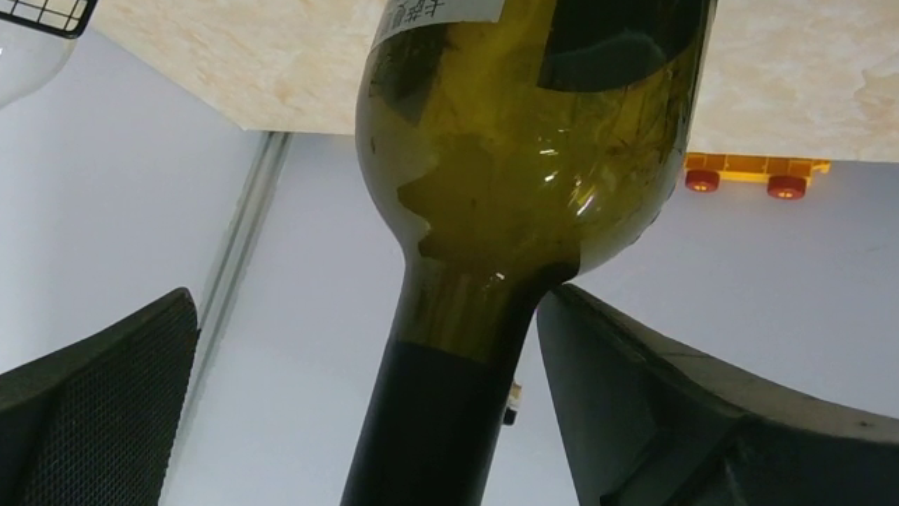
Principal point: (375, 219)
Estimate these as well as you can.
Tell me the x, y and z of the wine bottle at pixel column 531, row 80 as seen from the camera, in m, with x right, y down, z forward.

(0.028, -0.025, 0.107)

